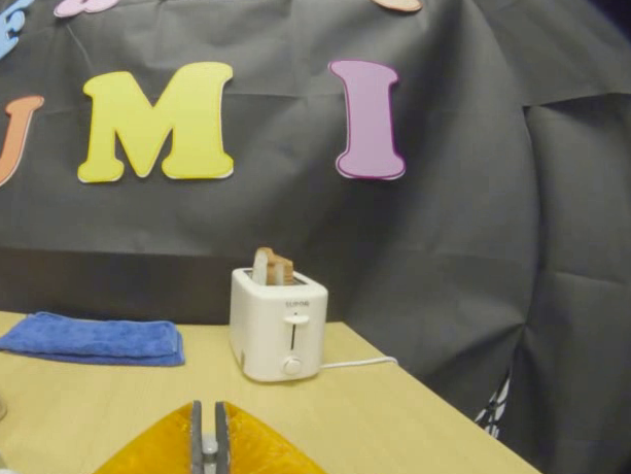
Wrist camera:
What's the length of the vector from the point at (284, 11) to the point at (6, 441)?
A) 1107 millimetres
B) 1685 millimetres
Answer: A
What depth does the camera see the point at (346, 219) at?
A) 374 millimetres
B) 679 millimetres
C) 1233 millimetres
D) 206 millimetres
Answer: B
depth of the point at (290, 385)
A) 450 millimetres
B) 265 millimetres
Answer: A
For this image, is the camera closer to the point at (284, 11) or not, when compared with the point at (23, 304)?
A) Yes
B) No
Answer: B
Depth estimate for the point at (180, 43), please.
A) 2047 millimetres
B) 647 millimetres
C) 1151 millimetres
D) 3643 millimetres
Answer: B
